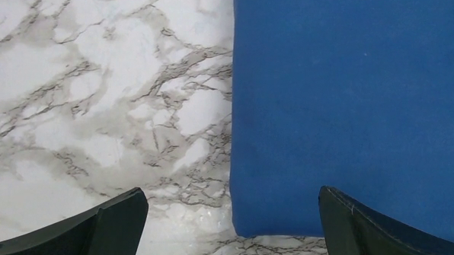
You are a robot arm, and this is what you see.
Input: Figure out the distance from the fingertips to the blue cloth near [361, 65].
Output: approx. 13.5 centimetres
